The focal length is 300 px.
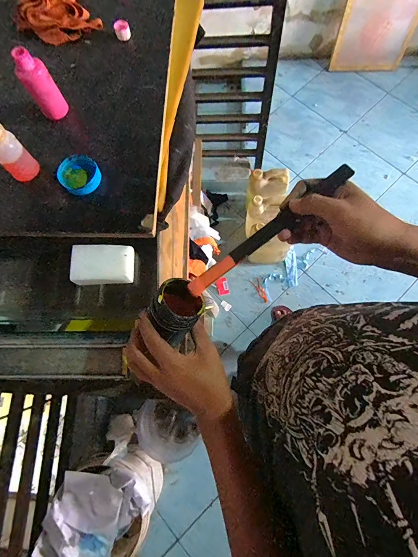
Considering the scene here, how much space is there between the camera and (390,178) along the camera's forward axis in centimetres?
158.8

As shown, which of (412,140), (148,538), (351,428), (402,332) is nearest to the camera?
(351,428)

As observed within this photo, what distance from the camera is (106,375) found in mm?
408

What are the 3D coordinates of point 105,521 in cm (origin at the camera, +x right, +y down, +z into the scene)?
(-33.2, 78.2, 95.1)

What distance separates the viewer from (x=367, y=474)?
20.3 centimetres

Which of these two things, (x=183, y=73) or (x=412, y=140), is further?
(x=412, y=140)

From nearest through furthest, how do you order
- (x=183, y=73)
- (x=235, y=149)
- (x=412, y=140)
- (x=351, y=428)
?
(x=351, y=428)
(x=183, y=73)
(x=235, y=149)
(x=412, y=140)

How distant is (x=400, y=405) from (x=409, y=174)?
1779 millimetres

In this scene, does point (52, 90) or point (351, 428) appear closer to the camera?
point (351, 428)

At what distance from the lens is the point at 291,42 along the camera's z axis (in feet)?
5.935

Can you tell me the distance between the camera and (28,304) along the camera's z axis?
615 mm

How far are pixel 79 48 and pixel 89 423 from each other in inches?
46.88

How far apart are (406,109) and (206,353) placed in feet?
6.761

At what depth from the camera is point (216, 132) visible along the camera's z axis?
134.6 cm

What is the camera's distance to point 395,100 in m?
1.719

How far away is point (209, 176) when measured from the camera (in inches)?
60.25

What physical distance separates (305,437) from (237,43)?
1157 mm

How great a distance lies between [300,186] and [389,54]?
220.9 centimetres

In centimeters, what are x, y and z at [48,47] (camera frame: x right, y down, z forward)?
(-30.3, -43.7, 55.8)

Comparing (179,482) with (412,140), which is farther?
(412,140)

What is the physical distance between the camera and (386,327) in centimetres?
28.9

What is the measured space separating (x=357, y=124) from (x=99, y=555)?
222.9cm

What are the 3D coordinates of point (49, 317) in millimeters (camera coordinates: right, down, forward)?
(-337, 83, 623)
